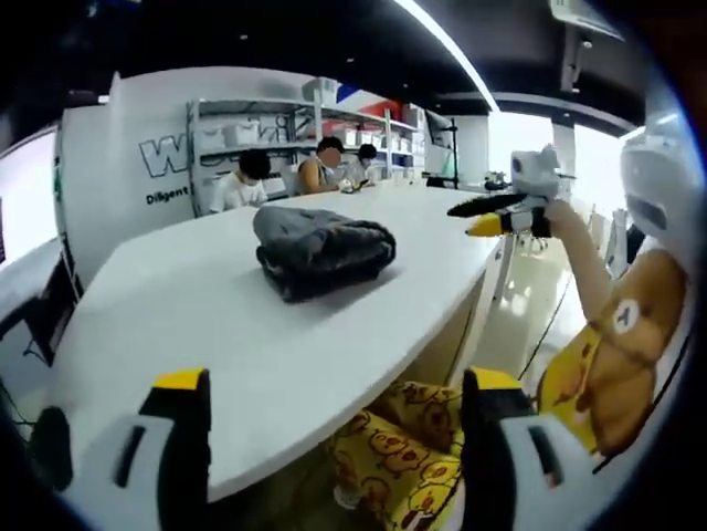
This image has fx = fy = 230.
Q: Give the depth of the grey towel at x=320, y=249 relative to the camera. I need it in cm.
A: about 27.4 cm
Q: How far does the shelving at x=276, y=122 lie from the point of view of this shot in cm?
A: about 270.0 cm
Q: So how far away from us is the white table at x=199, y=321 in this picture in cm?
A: about 23.4 cm
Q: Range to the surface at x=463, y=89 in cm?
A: about 401.8 cm
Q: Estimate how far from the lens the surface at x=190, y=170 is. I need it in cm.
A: about 207.4 cm
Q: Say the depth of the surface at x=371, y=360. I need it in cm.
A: about 18.7 cm
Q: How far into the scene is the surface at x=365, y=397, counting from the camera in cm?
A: about 15.8 cm
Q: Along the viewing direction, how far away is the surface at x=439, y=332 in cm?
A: about 23.8 cm
